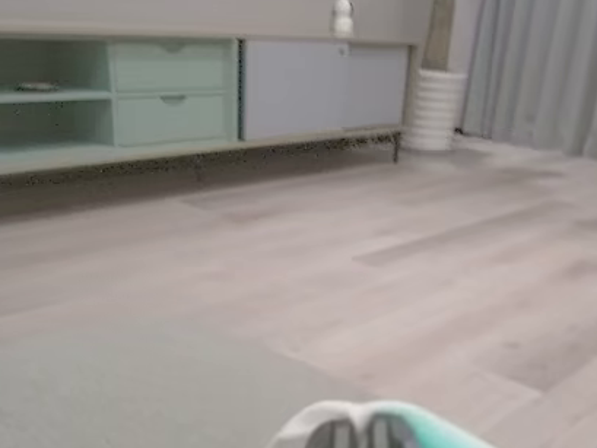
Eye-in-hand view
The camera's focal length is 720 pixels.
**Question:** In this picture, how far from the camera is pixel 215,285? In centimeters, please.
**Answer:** That's 170.5 cm.

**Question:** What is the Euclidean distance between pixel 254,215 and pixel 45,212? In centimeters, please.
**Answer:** I'd say 60.8 cm.

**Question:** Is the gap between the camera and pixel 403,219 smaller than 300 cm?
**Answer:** yes

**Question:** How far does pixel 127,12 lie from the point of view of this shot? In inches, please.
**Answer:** That's 102.6 in.

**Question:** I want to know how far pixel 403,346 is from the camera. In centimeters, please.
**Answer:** Somewhere near 141.8 cm.

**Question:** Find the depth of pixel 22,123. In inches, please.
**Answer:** Maybe 85.0 in.

